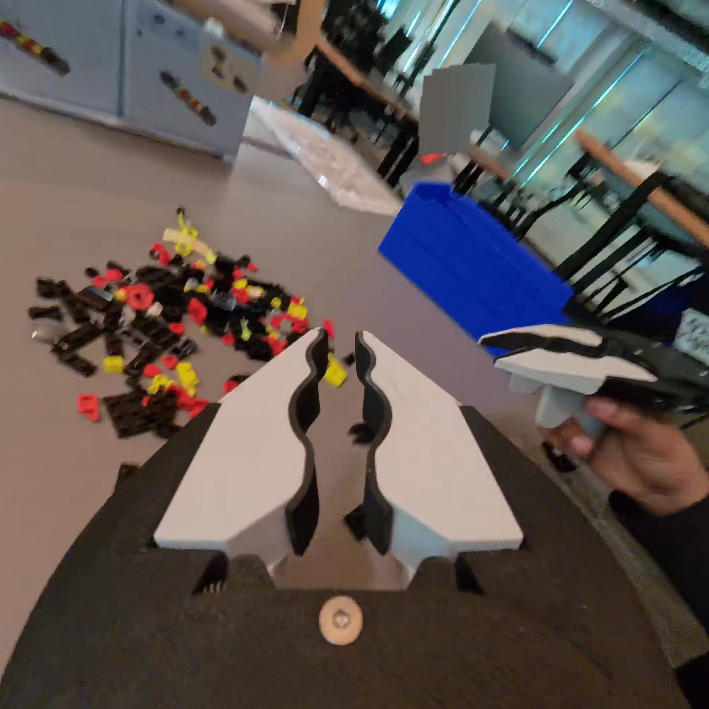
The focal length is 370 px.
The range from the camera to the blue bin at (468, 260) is 0.5m.
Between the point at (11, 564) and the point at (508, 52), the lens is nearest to the point at (11, 564).
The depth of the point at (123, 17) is 0.3m.
